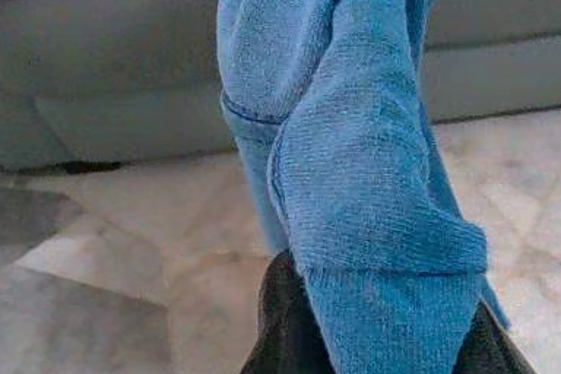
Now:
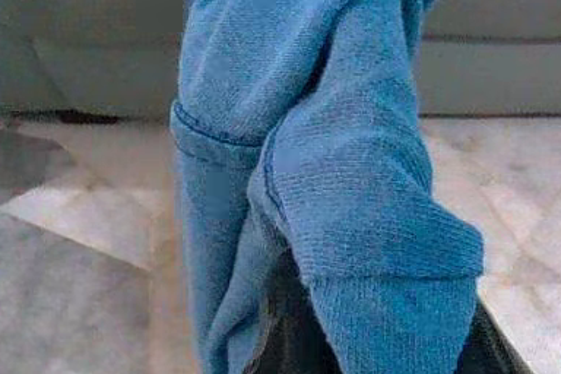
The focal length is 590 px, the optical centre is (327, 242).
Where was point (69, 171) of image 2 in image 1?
[79, 219]
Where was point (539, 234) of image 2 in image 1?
[540, 225]
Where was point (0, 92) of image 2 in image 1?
[7, 152]
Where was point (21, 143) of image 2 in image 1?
[31, 199]
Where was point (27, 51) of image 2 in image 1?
[28, 110]
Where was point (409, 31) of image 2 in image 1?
on the gripper
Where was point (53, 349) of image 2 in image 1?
out of view
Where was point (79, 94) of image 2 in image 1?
[82, 144]
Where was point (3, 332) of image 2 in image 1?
out of view
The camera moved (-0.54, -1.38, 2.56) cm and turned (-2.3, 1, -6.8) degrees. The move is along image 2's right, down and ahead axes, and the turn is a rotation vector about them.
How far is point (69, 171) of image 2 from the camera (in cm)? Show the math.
Same point in image 1: (79, 219)
Lens distortion: small
With the camera's turn undone = (79, 219) rotated by (2.3, -1, 6.8) degrees = (72, 165)
Shift in y = 165 - 171 = -6 px, too small to triangulate
Depth by eye ≈ 103.9 cm
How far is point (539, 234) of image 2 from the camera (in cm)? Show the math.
Same point in image 1: (540, 225)
Lens distortion: small
With the camera's turn undone = (540, 225) rotated by (2.3, -1, 6.8) degrees = (531, 226)
Shift in x = 531 - 539 = -8 px, too small to triangulate
Depth by eye ≈ 97.8 cm
